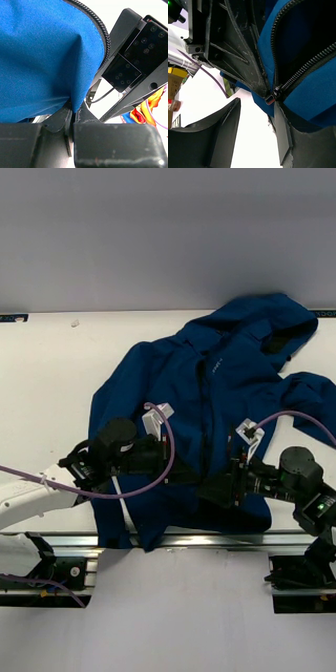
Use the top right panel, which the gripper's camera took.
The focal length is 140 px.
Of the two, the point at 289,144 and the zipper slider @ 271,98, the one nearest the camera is the point at 289,144.
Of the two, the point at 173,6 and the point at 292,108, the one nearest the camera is the point at 292,108.
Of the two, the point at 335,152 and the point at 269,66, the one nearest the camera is the point at 335,152.
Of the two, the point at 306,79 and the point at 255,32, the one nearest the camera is the point at 306,79.
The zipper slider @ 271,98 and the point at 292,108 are 3 cm apart.
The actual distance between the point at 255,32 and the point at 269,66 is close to 4 cm.
